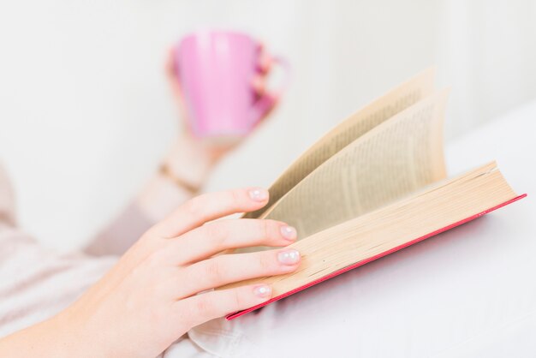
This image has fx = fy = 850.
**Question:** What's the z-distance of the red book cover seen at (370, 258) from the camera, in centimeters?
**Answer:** It's roughly 47.8cm from the lens.

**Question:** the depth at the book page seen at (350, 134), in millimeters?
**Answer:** It's 534mm away.

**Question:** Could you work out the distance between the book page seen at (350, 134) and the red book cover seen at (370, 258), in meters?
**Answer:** 0.092m or so.

